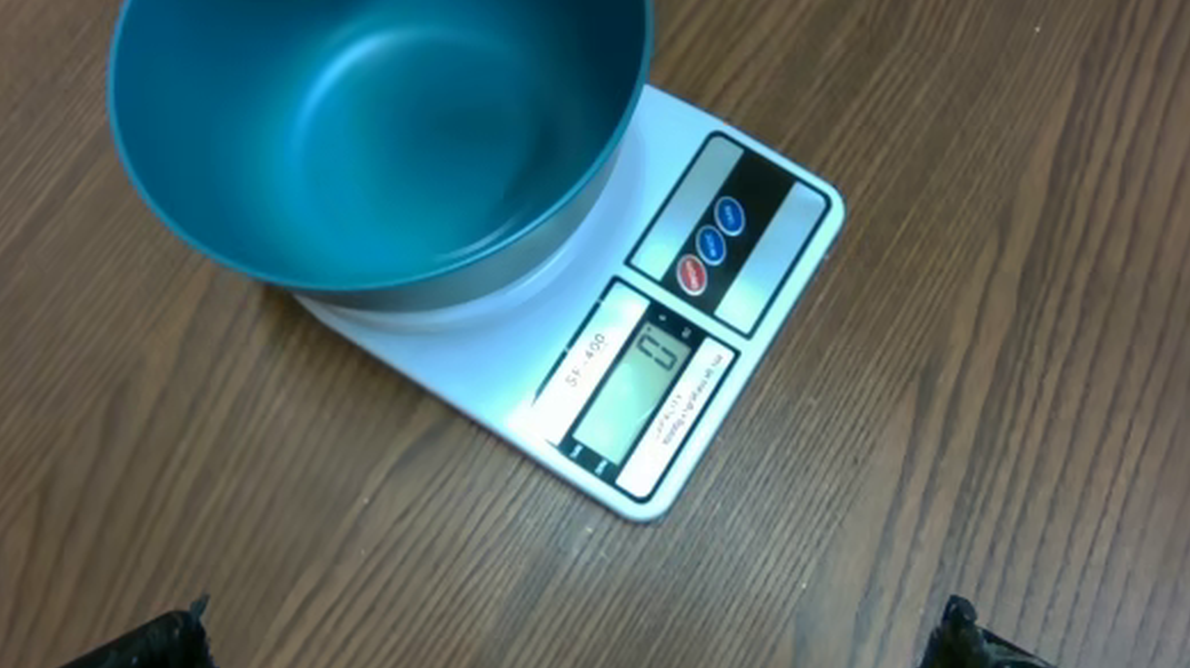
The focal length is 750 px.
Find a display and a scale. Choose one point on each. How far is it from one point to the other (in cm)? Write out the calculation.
Display: pixel (651, 364), depth ~ 27.6 cm
Scale: pixel (593, 360), depth ~ 27.6 cm
Offset across the image ~ 2.1 cm
Depth offset = 27.6 - 27.6 = 0.0 cm
Total distance = sqrt(offset across the image**2 + depth offset**2) = sqrt(2.1**2 + 0.0**2) = 2.1 cm
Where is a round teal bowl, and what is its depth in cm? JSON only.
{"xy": [371, 124], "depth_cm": 28.9}
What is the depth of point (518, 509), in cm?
28.4
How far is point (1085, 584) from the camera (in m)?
0.262
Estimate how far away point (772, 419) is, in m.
0.285
